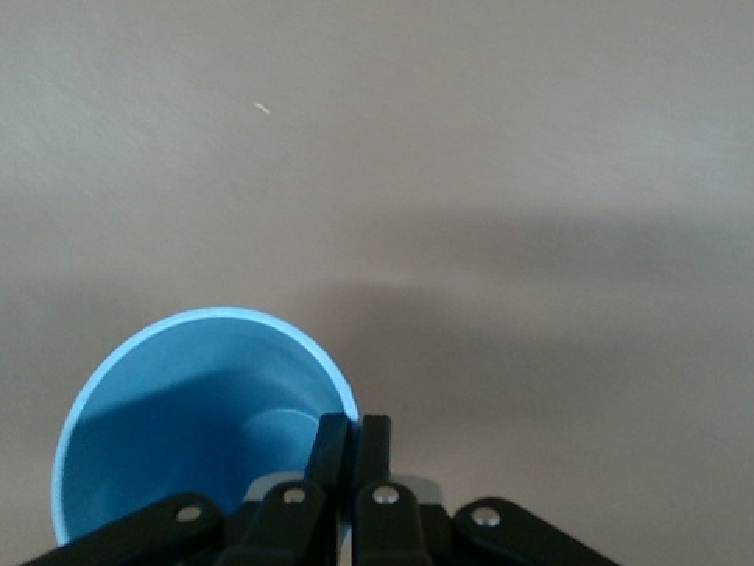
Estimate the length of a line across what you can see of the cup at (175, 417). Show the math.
Real span: about 7.7 cm
Edge pixels: (58, 440), (346, 384)
Apparent span = sqrt((346 - 58)^2 + (440 - 384)^2) = 293 px
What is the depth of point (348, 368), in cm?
30.9
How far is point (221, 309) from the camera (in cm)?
16.3
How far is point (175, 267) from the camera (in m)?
0.295
